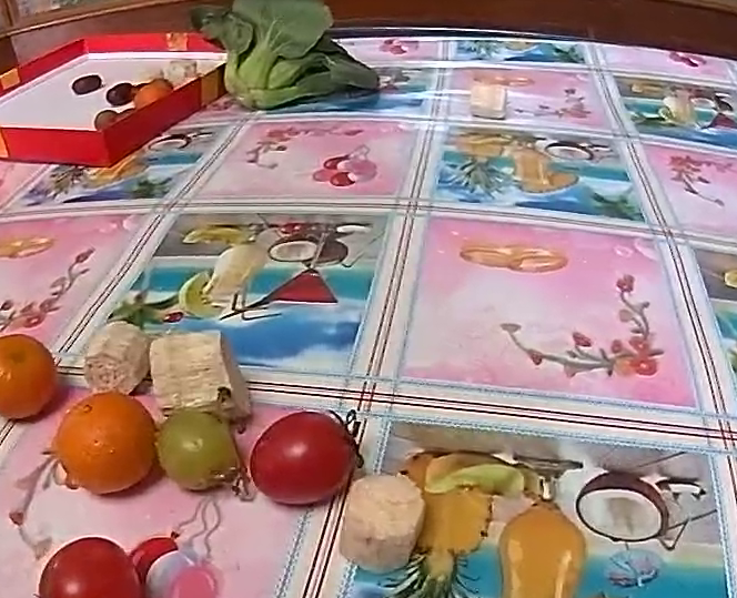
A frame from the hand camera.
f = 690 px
Which of these is closer to the viewer: the spot at (559, 409) or the spot at (665, 87)?
[1] the spot at (665, 87) [2] the spot at (559, 409)
[2]
Along the camera's depth axis, how much farther is the spot at (286, 331) than the spot at (213, 452)?
[1] 82 millimetres [2] 43 millimetres [3] 298 millimetres [4] 157 millimetres
[1]
Distance of the spot at (351, 95) from the lens?
[1] 553 millimetres [2] 1031 millimetres
[1]
How far away does the spot at (98, 198) sit from the point where this was shot?
[1] 425 millimetres [2] 236 millimetres
[1]
